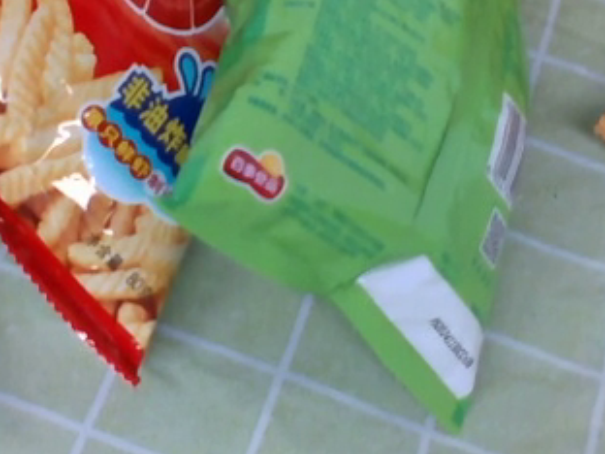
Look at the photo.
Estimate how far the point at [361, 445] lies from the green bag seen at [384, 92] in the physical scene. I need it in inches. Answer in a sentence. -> As the crow flies, the green bag seen at [384, 92] to the point at [361, 445] is 4.5 in.
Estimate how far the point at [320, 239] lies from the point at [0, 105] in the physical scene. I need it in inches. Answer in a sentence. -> As the crow flies, the point at [0, 105] to the point at [320, 239] is 4.0 in.
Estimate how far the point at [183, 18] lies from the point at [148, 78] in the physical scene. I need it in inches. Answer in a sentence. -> As the crow flies, the point at [148, 78] to the point at [183, 18] is 1.2 in.
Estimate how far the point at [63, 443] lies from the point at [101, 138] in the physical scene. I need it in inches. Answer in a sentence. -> As the crow flies, the point at [101, 138] to the point at [63, 443] is 3.6 in.
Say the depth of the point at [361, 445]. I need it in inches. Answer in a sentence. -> Relative to the camera, the point at [361, 445] sits at a depth of 14.4 in.
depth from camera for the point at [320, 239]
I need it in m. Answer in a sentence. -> The range from the camera to the point at [320, 239] is 0.314 m.
